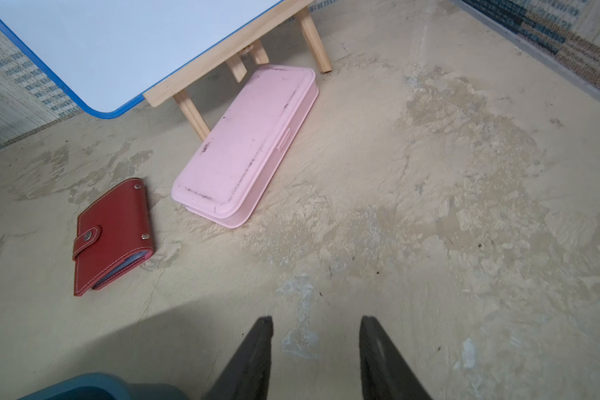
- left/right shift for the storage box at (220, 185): Left by 9.5 cm
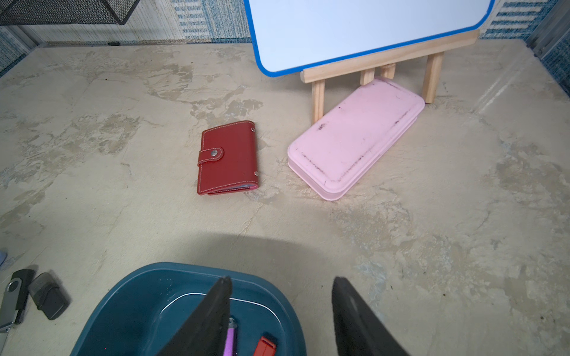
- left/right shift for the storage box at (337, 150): Right by 6.8 cm
